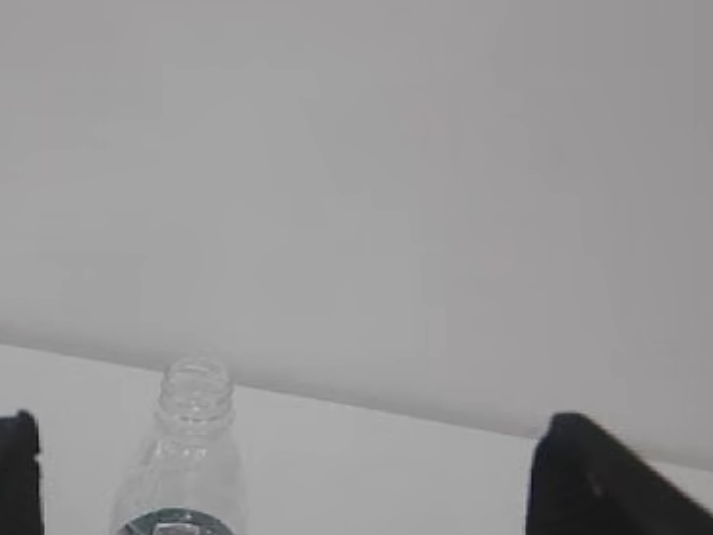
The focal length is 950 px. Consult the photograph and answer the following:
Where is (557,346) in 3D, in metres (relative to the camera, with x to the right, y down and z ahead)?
(0.142, 0.056, 0.686)

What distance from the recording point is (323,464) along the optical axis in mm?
625

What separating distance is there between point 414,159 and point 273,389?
0.688ft

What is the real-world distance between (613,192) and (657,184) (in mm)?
27

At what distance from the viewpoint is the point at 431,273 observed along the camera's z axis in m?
0.667

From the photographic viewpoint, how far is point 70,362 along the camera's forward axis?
674 millimetres

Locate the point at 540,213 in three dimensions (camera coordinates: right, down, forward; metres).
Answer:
(0.122, -0.036, 0.642)

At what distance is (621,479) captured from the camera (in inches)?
3.94

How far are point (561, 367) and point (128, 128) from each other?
34.9cm

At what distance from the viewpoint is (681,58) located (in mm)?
587

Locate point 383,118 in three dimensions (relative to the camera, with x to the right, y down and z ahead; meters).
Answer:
(0.017, -0.097, 0.618)

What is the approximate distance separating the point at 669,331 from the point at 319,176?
0.263m

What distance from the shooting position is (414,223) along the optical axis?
65.1 cm

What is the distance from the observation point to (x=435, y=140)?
62.3 centimetres

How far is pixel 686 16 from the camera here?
0.575 m

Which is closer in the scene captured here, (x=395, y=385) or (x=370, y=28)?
(x=370, y=28)

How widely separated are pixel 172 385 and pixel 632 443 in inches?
17.55

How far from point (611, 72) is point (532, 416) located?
0.259 meters

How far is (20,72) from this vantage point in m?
0.616
